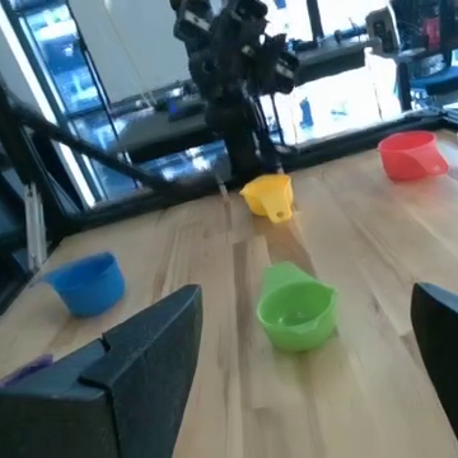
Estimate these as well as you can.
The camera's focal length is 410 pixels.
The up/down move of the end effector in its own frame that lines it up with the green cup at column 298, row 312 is 147 mm down.
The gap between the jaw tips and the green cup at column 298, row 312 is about 275 mm.
